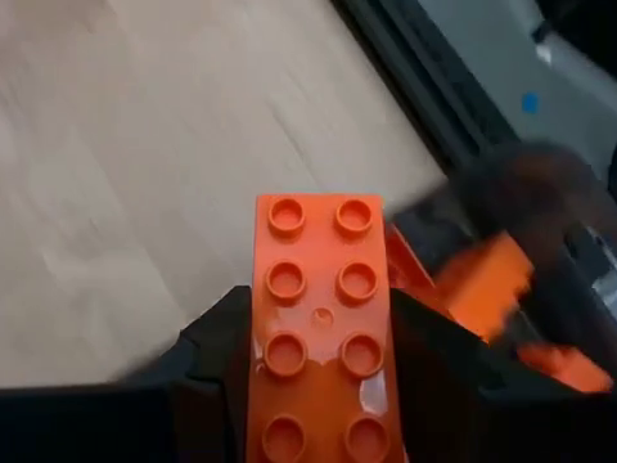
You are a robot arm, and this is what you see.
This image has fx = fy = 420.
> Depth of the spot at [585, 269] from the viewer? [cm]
18.0 centimetres.
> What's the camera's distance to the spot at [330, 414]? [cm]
7.8 centimetres.
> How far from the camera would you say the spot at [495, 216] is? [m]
0.213 metres.
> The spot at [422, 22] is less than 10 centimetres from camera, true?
No.
